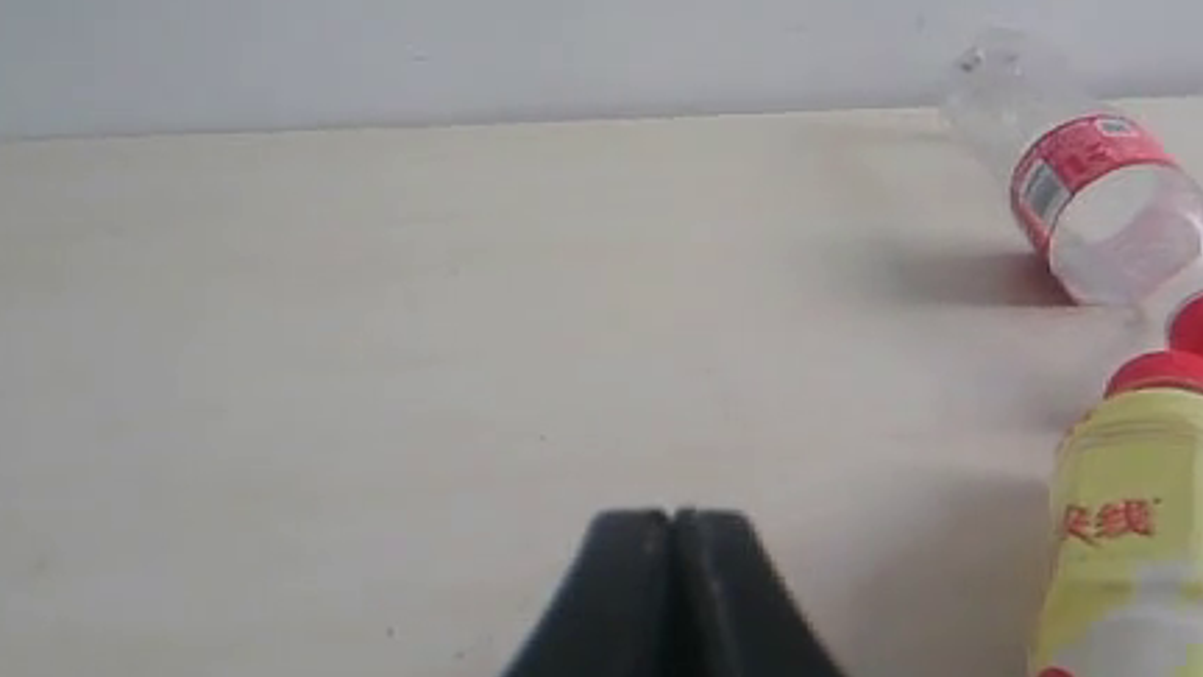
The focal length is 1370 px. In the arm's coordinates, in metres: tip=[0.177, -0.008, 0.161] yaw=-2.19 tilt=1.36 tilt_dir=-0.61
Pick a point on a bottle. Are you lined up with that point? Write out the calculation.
Bottle: pixel (1170, 670)
Spot straight below the gripper: below the picture
Error right in the picture ≈ 0.104 m
Error up in the picture ≈ 0.118 m
Picture right, in the arm's axes = (cos(yaw), sin(yaw)) = (cos(-2.19), sin(-2.19)) = (-0.580, -0.814)
Picture up, in the arm's axes = (-sin(yaw), cos(yaw)) = (0.814, -0.580)
Move = error right * picture right + error up * picture up = 0.104 * (-0.580, -0.814) + 0.118 * (0.814, -0.580) = (0.036, -0.153) m
Goal = tip + move = (0.177, -0.008) + (0.036, -0.153) = (0.213, -0.161) m
Distance to move = sqrt(0.036^2 + (-0.153)^2) = 0.157 m
Lined up (within 0.02 m)? 0.157 >= 0.02, so no
